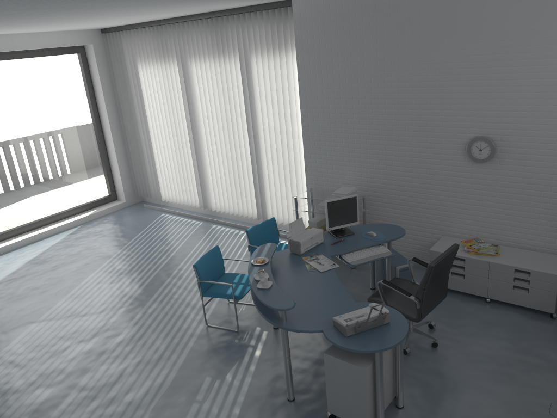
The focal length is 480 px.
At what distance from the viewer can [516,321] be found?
183 inches

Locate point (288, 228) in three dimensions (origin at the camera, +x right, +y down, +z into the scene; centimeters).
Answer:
(14, 29, 733)

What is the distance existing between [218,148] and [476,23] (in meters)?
4.13

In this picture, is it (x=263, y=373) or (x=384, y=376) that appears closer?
(x=384, y=376)

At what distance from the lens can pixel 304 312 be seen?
376cm

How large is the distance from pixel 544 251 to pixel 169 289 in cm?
422

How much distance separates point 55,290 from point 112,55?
170 inches

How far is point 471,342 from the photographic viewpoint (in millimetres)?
4424

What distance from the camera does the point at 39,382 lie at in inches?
175

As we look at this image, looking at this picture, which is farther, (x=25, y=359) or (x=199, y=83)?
(x=199, y=83)

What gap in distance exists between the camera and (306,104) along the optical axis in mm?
6158

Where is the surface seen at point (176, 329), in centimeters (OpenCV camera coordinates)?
(-108, 127, 509)

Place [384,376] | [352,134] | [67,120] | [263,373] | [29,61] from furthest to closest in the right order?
[67,120]
[29,61]
[352,134]
[263,373]
[384,376]

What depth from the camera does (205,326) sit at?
508cm

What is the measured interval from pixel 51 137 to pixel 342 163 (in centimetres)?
522

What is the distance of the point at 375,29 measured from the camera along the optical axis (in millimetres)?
5280

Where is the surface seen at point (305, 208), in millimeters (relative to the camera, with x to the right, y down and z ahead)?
(355, -4, 6236)

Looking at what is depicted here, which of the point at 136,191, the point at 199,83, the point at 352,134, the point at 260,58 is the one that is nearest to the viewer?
the point at 352,134

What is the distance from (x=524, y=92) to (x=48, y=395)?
5.18 metres

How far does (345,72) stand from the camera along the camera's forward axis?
5.67 meters

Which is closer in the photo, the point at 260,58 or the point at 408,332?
the point at 408,332

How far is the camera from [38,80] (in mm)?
7965

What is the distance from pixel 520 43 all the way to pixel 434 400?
10.7 feet
